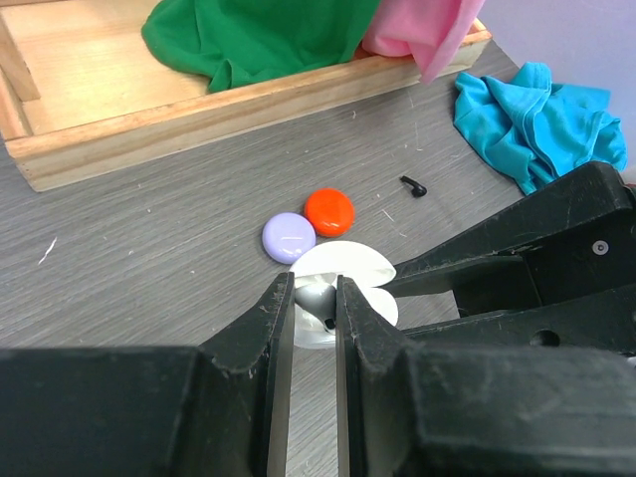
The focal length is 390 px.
The surface at (384, 16) — depth in inches? Use a full sentence.
=> The camera is separated from the surface at (384, 16) by 15.0 inches.
Estimate the distance that separates the surface at (339, 37) and the surface at (518, 336). Give it in inches. Use a full sentence.
=> As the crow flies, the surface at (339, 37) to the surface at (518, 336) is 14.0 inches.
How far does the surface at (518, 336) lie from the point of view of this shot in inches? Use a full sentence.
=> The distance from the camera to the surface at (518, 336) is 5.9 inches.
Check which of the surface at (516, 295) and the surface at (336, 121) is farther from the camera. Use a full sentence.
=> From the camera's viewpoint, the farther of the surface at (516, 295) and the surface at (336, 121) is the surface at (336, 121).
The surface at (50, 146) or the surface at (339, 37): which one is farther away from the camera? Use a full sentence.
=> Between the surface at (339, 37) and the surface at (50, 146), the one that lies farther from the camera is the surface at (339, 37).
Compute the norm of the vector from the surface at (384, 16) to the surface at (286, 185). Give it in inches. Use a full sentence.
=> In the real scene, the surface at (384, 16) and the surface at (286, 185) are separated by 7.6 inches, point to point.
Say the depth of the surface at (286, 185). Give it in inches. Use a full sentence.
=> Relative to the camera, the surface at (286, 185) sits at a depth of 15.6 inches.
So how far is the surface at (336, 121) from the surface at (50, 146) in inches? Use a full sentence.
=> Measured in 3D, the distance from the surface at (336, 121) to the surface at (50, 146) is 11.2 inches.
